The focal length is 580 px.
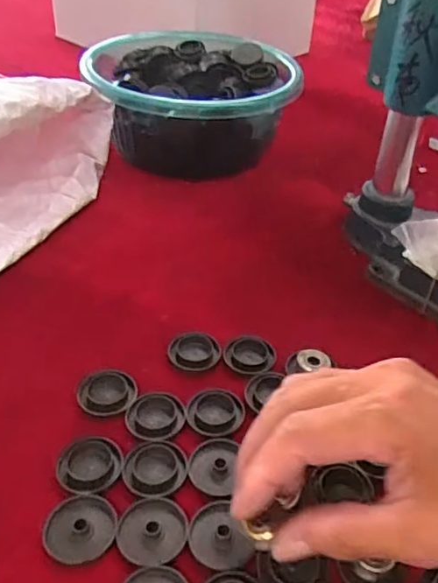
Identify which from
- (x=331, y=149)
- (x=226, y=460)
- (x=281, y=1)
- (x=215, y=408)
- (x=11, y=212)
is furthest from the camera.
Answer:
(x=281, y=1)

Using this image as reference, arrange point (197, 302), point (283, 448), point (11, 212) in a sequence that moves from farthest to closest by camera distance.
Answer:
point (11, 212) > point (197, 302) > point (283, 448)

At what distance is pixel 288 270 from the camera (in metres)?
0.451

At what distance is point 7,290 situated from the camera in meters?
0.415

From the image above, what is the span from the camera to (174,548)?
280 millimetres

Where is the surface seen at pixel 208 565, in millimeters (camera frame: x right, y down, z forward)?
(-4, 126, 275)

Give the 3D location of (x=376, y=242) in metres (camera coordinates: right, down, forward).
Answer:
(0.127, -0.039, 0.463)

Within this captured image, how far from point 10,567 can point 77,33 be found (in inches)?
31.70

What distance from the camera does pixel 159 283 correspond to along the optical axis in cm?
43.7

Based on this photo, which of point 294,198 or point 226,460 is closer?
point 226,460

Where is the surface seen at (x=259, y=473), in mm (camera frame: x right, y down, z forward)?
(17, 74, 240)

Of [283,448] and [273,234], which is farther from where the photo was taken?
[273,234]

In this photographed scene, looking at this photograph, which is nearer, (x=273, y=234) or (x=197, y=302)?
(x=197, y=302)

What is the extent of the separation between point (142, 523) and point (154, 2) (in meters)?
0.689

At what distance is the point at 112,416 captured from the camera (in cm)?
33.9

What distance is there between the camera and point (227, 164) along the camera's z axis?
572 mm

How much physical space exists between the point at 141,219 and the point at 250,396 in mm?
207

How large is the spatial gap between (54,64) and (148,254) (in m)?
0.548

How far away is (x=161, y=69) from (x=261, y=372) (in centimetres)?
36.1

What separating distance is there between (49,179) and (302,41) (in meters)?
0.532

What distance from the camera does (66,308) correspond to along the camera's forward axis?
1.357 ft

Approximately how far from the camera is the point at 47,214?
0.473m

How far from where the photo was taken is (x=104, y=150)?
0.508 metres
